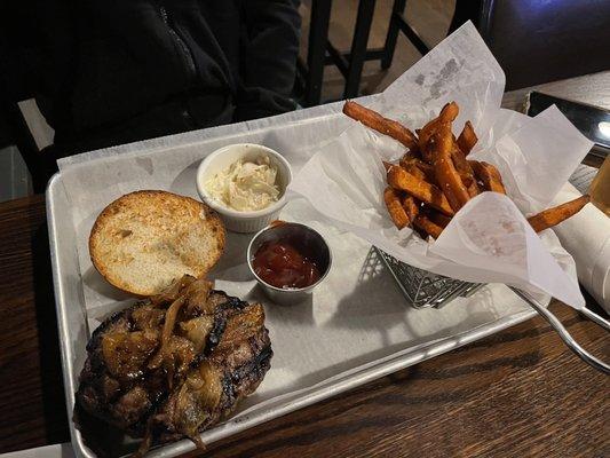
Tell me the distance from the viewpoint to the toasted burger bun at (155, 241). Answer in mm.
about 580 millimeters

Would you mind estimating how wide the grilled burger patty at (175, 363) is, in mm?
about 127 millimeters

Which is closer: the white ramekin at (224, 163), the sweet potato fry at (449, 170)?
the sweet potato fry

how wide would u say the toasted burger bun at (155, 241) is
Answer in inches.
about 4.1 inches

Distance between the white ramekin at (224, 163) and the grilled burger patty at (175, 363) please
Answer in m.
about 0.210 meters

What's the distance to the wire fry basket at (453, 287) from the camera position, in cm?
about 54.5 centimeters

